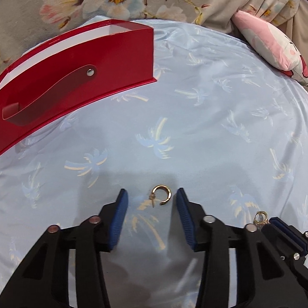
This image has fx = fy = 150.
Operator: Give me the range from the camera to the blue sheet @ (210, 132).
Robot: 16.3 centimetres
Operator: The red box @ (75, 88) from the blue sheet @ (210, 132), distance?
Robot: 18.2 centimetres
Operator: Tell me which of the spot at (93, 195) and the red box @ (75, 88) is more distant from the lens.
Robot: the red box @ (75, 88)
